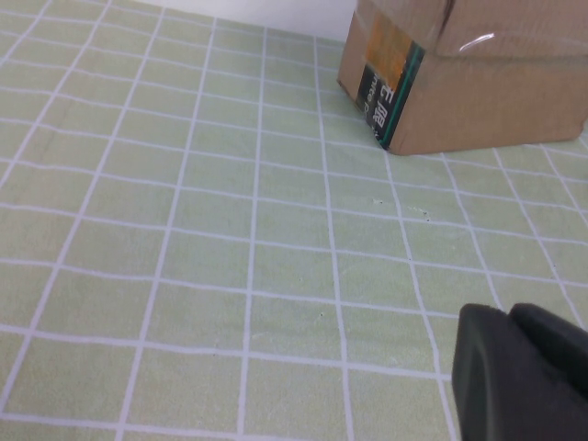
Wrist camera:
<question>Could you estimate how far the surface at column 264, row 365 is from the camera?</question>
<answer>25.8 centimeters</answer>
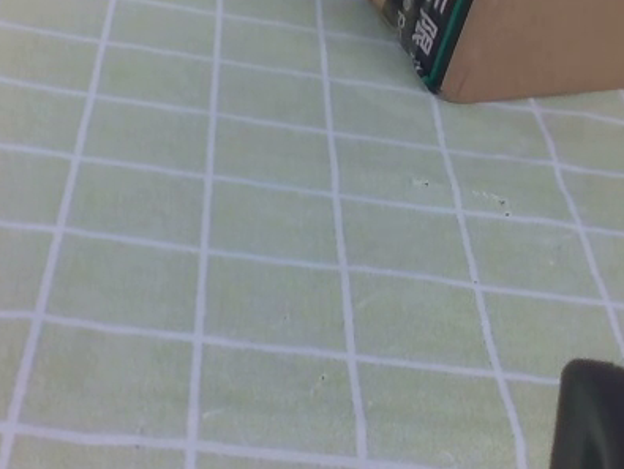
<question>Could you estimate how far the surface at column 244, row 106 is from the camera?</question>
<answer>38.3 centimeters</answer>
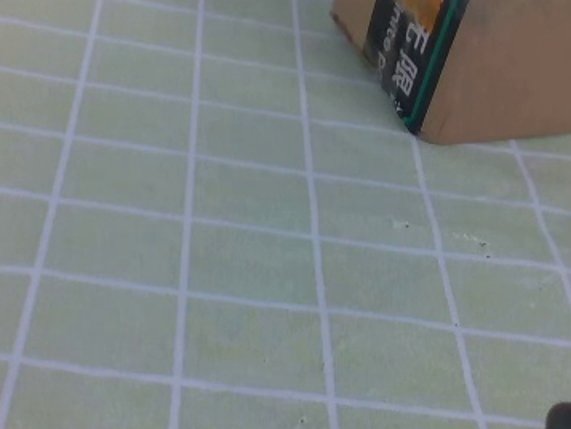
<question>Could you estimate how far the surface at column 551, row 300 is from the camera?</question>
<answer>35.6 centimeters</answer>
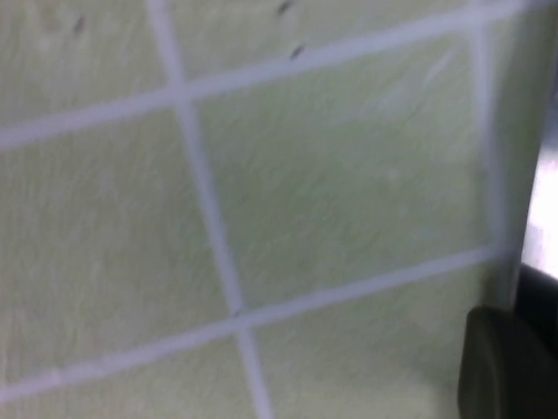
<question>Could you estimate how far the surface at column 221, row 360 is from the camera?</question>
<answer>12.1 centimeters</answer>
